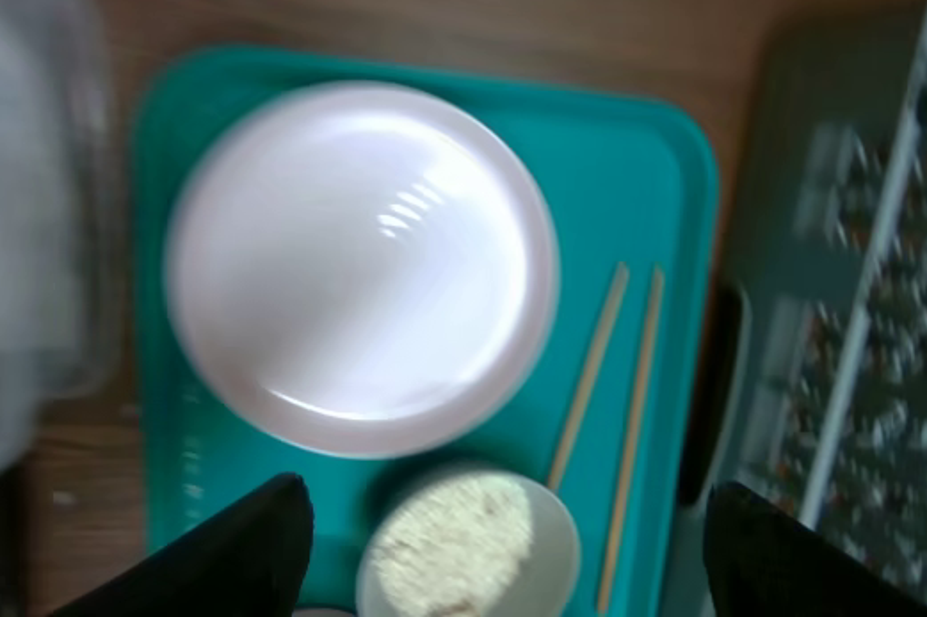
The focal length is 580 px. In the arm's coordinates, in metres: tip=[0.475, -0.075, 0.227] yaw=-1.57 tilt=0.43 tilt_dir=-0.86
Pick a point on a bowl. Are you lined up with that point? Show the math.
Bowl: at (360, 253)
Spot straight below the gripper: (367, 286)
Offset right in the image: about -0.003 m
Offset up in the image: about 0.018 m
Image right, in the arm's axes = (cos(yaw), sin(yaw)) = (cos(-1.57), sin(-1.57)) = (0.001, -1.000)
Image up, in the arm's axes = (-sin(yaw), cos(yaw)) = (1.000, 0.001)
Move = offset right * image right + offset up * image up = -0.003 * (0.001, -1.000) + 0.018 * (1.000, 0.001) = (0.018, 0.003) m
New position = tip + move = (0.475, -0.075) + (0.018, 0.003) = (0.493, -0.072) m
Distance to move = sqrt(0.018^2 + 0.003^2) = 0.018 m
Lined up (within 0.02 m)? 0.018 < 0.02, so yes
